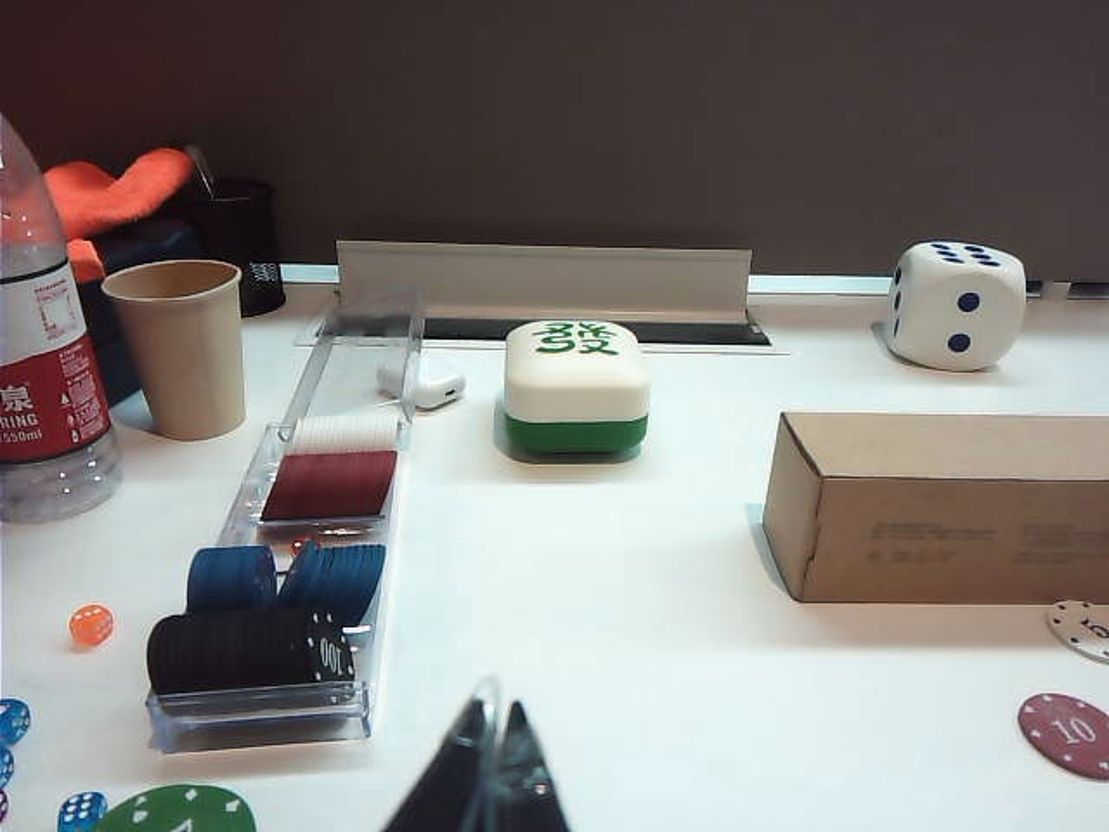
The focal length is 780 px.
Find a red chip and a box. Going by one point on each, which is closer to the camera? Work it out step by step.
Red chip: at (1064, 734), depth ≈ 29.9 cm
Box: at (946, 505), depth ≈ 34.3 cm
Comparison: 29.9 < 34.3
Closer: red chip
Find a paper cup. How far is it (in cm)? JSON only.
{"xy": [175, 344], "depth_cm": 44.9}
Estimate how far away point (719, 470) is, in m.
0.469
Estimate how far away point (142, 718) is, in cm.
29.7
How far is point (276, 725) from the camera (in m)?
0.288
